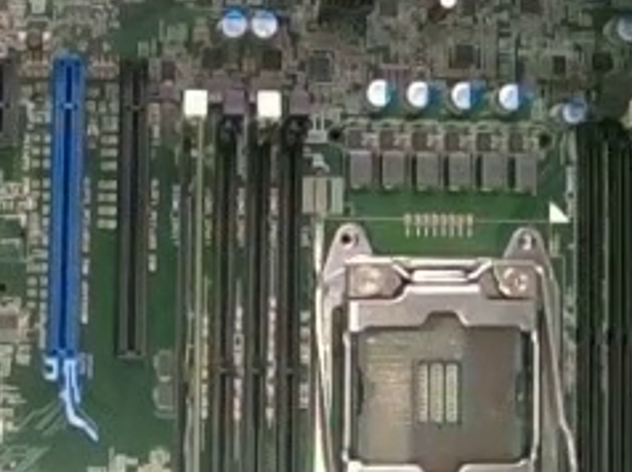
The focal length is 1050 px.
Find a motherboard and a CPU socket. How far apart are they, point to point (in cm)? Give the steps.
Motherboard: pixel (200, 239), depth ≈ 32.6 cm
CPU socket: pixel (442, 425), depth ≈ 32.4 cm
Gap across the image ≈ 9.4 cm
Depth gap = 32.6 - 32.4 = 0.2 cm
Straight-line distance = sqrt(gap across the image^2 + depth gap^2) = sqrt(9.4^2 + 0.2^2) = 9.4 cm
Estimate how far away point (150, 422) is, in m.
0.323
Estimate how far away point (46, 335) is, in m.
0.318
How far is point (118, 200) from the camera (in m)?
0.325
